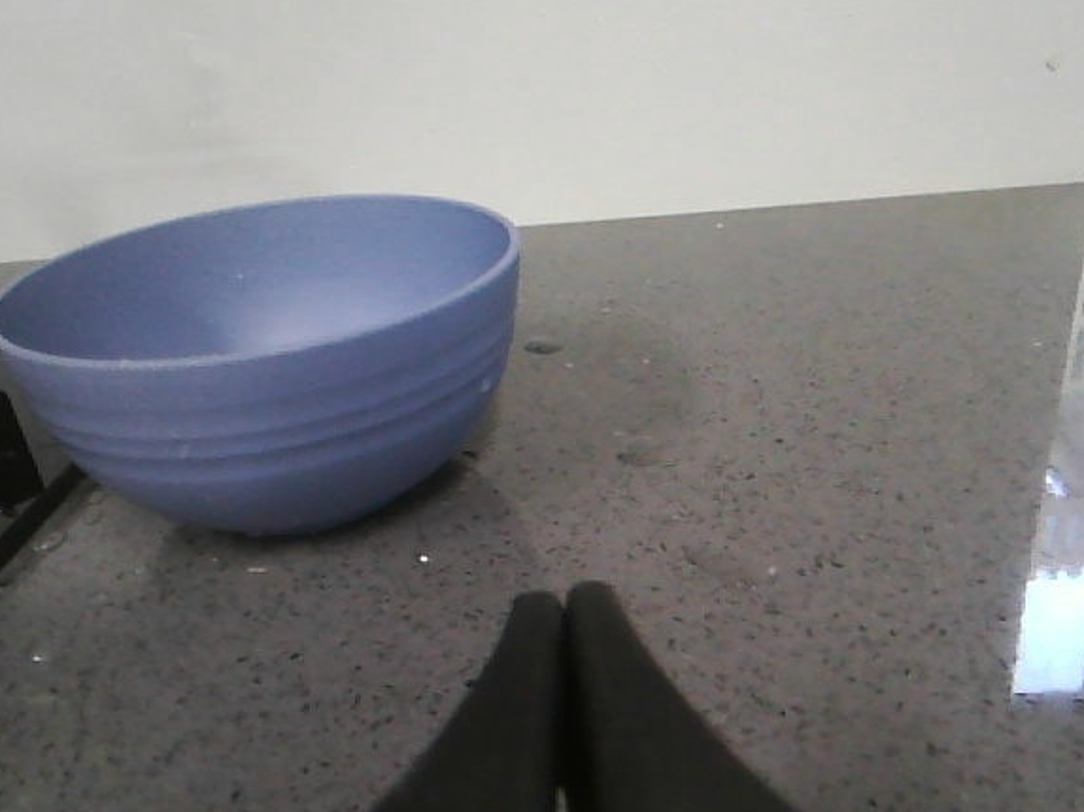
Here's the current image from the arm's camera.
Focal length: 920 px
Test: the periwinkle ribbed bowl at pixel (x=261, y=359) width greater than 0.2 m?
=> No
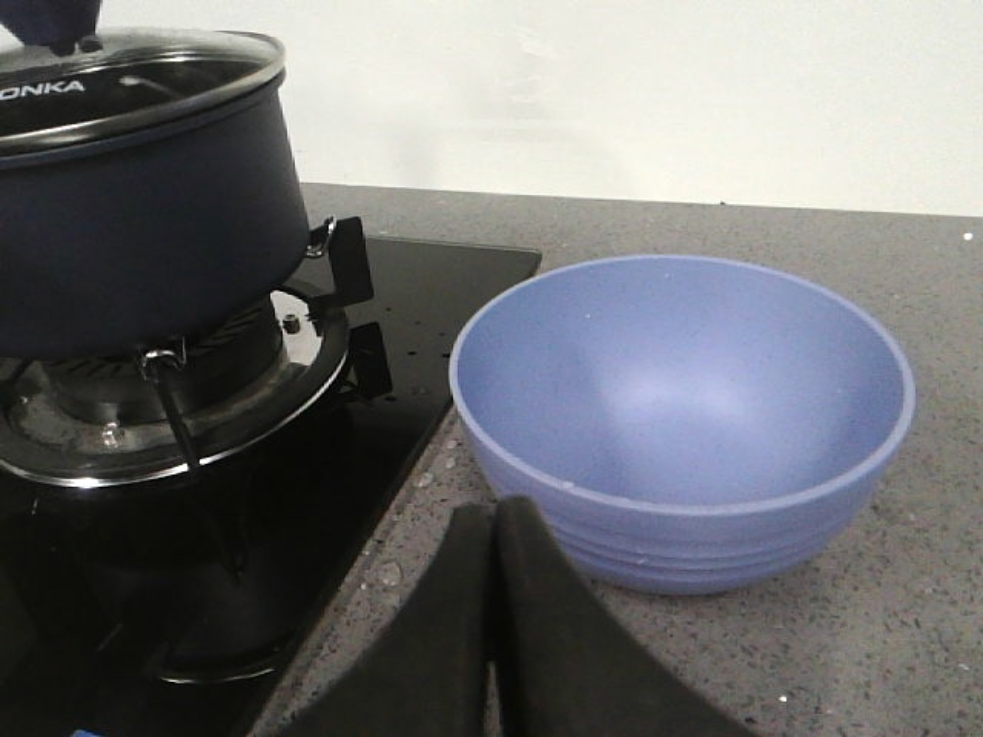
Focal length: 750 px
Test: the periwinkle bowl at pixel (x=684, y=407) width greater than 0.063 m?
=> Yes
